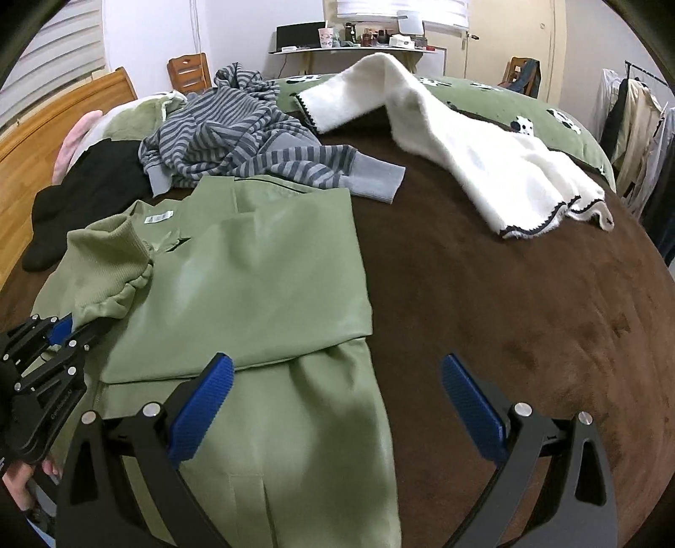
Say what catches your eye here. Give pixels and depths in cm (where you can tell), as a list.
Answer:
- green jacket (262, 269): 23.4 cm
- white fleece garment (456, 147): 35.5 cm
- green quilt (561, 122)
- bed (484, 304): 22.2 cm

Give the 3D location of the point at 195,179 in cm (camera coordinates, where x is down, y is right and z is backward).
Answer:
(-18.7, -25.6, -40.0)

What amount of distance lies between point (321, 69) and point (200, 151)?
1.654 m

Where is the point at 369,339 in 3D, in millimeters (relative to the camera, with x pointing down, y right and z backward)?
(47, 27, -208)

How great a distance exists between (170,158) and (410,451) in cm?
60.0

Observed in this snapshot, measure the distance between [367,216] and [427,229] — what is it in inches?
3.03

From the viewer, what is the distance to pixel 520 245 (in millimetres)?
274

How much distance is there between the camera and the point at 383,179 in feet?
1.173

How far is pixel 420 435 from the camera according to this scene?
0.153 m

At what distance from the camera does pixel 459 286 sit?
9.36 inches

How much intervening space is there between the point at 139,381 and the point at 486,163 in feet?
1.751

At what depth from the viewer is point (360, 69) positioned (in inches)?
17.13

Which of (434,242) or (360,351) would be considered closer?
(360,351)

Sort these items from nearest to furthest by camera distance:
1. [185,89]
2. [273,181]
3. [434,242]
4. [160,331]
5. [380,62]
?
1. [160,331]
2. [434,242]
3. [273,181]
4. [380,62]
5. [185,89]

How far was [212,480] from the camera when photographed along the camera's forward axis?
0.408 feet

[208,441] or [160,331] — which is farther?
[160,331]

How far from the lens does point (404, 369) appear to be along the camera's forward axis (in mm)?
188

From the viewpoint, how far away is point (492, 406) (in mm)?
67
